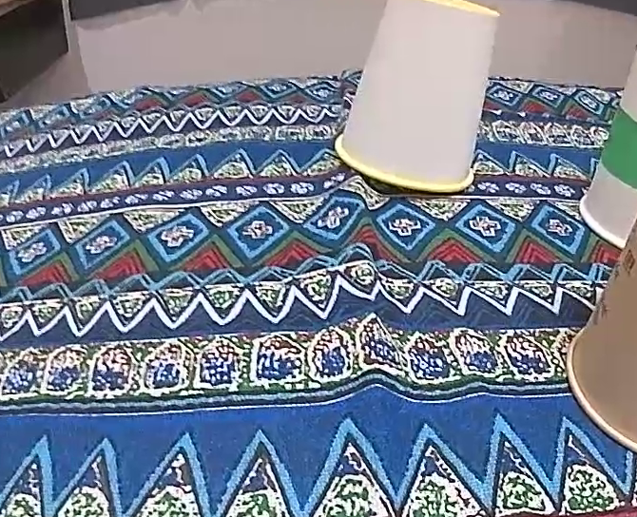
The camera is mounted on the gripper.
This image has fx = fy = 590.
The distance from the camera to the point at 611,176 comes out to 9.8 in.
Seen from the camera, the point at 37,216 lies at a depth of 11.5 in.
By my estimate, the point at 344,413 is 6.6 in from the camera.
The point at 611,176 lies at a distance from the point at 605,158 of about 0.5 in.
